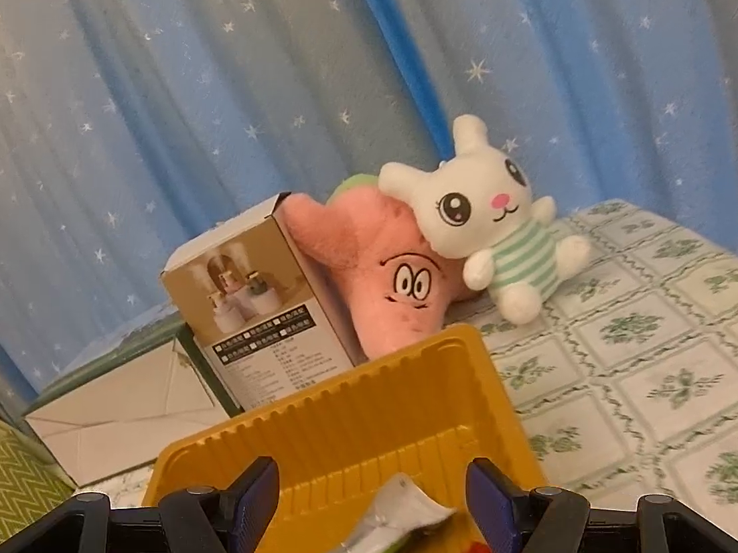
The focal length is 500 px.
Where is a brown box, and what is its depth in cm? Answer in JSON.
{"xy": [267, 321], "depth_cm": 48.3}
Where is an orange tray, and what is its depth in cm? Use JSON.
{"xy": [424, 409], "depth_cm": 35.5}
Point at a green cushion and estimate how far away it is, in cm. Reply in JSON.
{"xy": [14, 487], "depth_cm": 96.7}
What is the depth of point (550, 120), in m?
0.553
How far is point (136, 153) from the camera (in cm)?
74.0
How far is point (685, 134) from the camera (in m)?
0.560
